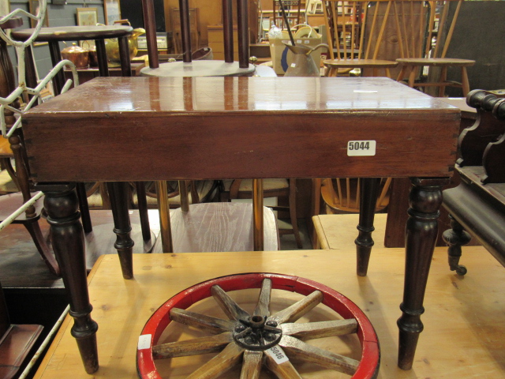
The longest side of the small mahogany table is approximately 577 millimeters.
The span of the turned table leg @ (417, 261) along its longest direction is 272 millimeters.
